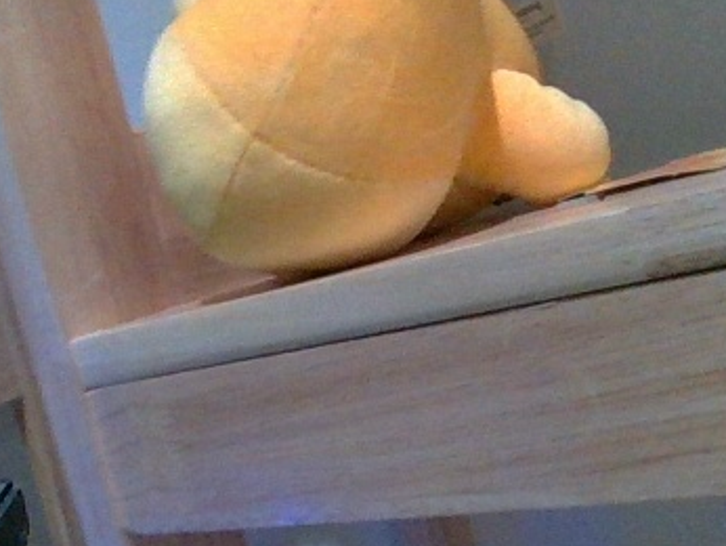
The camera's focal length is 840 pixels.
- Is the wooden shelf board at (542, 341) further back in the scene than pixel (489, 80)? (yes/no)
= No.
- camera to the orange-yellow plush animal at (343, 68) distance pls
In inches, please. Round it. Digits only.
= 9
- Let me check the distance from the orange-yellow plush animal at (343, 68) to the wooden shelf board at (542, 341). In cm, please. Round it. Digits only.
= 9
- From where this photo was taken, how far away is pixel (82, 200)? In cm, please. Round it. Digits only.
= 30
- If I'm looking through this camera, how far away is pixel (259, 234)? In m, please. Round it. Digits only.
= 0.24
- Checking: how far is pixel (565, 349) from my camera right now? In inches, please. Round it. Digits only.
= 8
